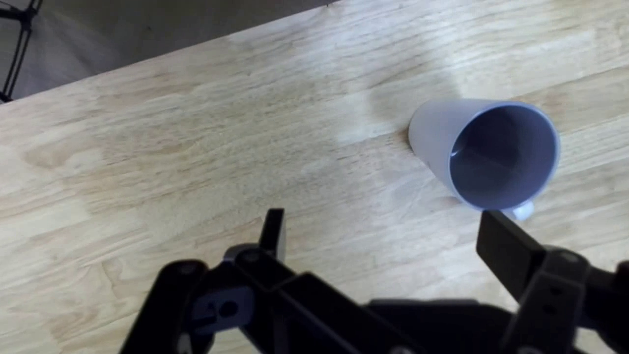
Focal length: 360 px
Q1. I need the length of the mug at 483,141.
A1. Looks like 13.4 centimeters.

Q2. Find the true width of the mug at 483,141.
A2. Close to 7.9 centimeters.

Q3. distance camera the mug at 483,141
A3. About 35.7 centimeters.

